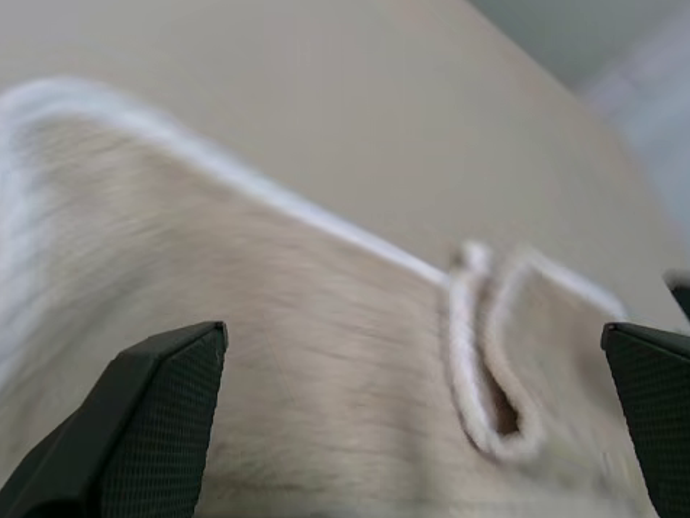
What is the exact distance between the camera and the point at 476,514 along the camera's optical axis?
19.2cm

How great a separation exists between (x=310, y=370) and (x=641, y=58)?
3.082 feet

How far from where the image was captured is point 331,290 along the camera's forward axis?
204 millimetres

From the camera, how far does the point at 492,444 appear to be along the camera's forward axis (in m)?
0.213

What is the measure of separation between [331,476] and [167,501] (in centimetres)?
9.0

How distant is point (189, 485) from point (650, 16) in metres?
1.042

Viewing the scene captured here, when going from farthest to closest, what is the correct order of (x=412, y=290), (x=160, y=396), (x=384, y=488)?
1. (x=412, y=290)
2. (x=384, y=488)
3. (x=160, y=396)

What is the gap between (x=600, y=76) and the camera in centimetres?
92.0

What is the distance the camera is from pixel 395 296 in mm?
230

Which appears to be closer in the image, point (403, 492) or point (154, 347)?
point (154, 347)

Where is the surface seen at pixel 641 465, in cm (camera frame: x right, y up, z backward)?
(4.8, -3.3, -8.9)

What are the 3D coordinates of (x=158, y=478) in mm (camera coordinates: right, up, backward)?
(-24, -28, -71)

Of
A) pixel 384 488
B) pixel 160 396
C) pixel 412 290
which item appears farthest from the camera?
pixel 412 290

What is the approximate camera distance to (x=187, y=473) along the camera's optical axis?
8.2 cm

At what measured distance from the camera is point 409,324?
226 mm

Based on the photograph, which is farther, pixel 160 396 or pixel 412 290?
pixel 412 290

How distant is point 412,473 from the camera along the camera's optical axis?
178 mm

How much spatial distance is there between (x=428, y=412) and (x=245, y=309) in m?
0.078

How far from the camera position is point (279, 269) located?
0.191m

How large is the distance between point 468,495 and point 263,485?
0.085m

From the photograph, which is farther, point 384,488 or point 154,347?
point 384,488

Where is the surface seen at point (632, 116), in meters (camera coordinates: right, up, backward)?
(0.454, 0.225, -0.902)

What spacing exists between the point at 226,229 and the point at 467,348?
0.114m
